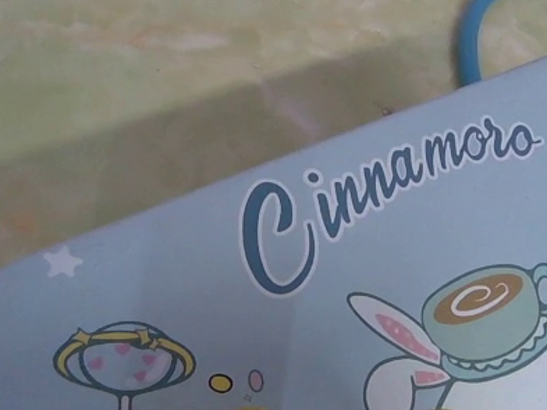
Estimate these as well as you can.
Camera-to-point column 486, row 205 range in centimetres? 12.6 cm
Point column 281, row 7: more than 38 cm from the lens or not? no
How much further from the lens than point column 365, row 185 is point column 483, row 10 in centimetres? 12.8 cm
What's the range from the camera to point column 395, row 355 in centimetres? 11.1 cm
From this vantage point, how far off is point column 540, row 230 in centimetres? 12.6 cm
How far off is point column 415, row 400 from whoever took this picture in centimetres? 10.9 cm
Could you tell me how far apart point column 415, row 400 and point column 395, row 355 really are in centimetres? 1.0 cm
